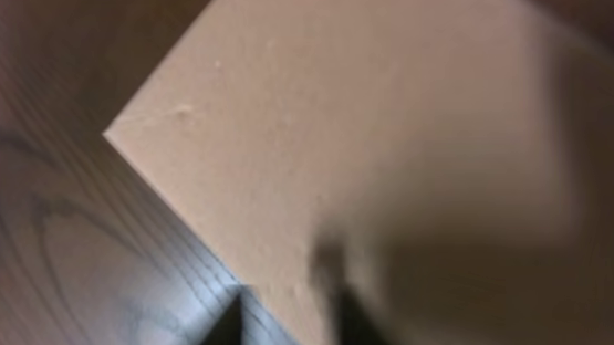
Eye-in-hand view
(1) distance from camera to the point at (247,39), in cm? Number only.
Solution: 13.3
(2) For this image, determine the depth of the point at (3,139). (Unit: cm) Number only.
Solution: 27.8
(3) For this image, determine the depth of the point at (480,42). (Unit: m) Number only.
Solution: 0.119
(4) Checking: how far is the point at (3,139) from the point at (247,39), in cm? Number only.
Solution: 26.8
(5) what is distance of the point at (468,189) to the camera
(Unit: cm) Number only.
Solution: 11.4
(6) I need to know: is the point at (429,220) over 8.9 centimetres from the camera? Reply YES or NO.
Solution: YES.
